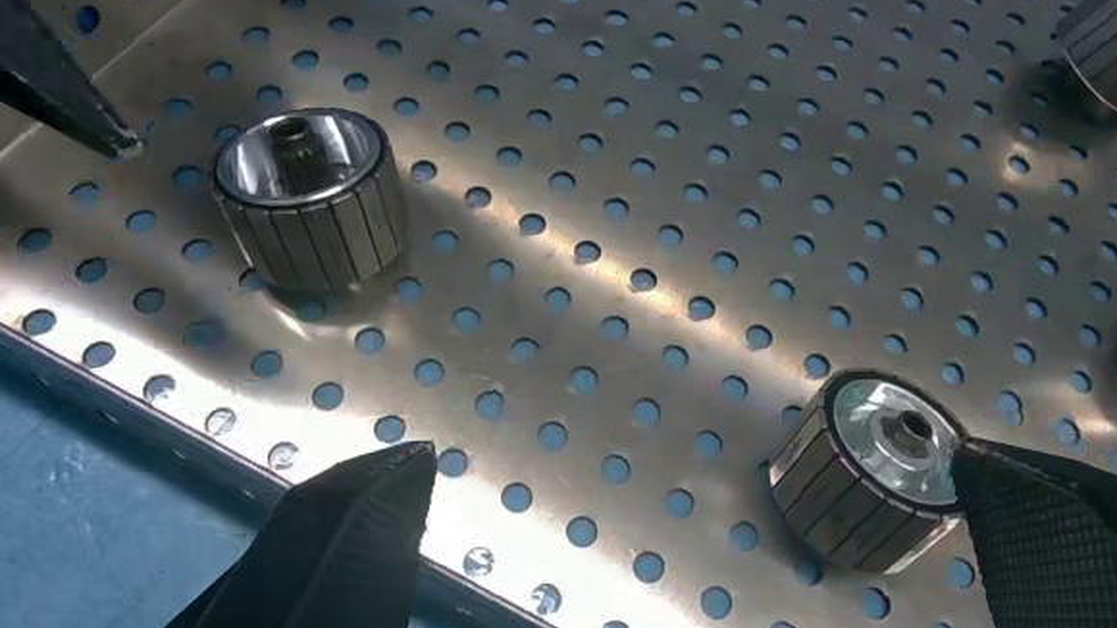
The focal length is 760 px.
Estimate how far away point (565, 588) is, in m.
0.149
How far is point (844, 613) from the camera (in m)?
0.157
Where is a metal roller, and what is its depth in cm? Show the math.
Pixel: (305, 182)
Edges: (288, 115), (336, 289)
Size in pixels = √((336 − 288)² + (289 − 115)²) = 180 px
Real size ≈ 4.0 cm
Distance = focal length × real size / size in pixels = 760 × 4.0 / 180 = 16.9 cm
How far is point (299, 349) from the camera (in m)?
0.163
